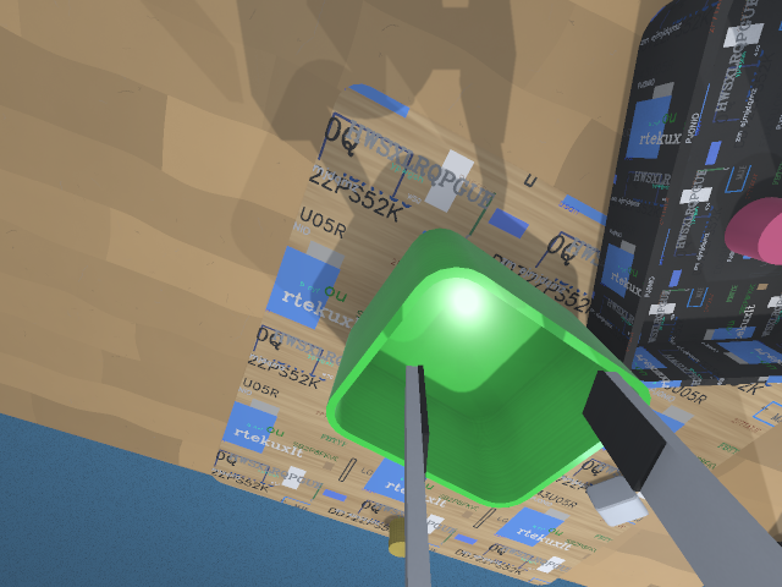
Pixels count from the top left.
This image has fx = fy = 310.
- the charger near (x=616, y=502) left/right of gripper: right
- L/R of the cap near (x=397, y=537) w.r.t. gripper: left
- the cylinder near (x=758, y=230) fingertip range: 18.1 centimetres
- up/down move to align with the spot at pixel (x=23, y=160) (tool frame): up: 8.1 centimetres
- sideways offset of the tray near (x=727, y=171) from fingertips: right: 14.2 centimetres
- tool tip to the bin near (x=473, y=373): 12.3 centimetres
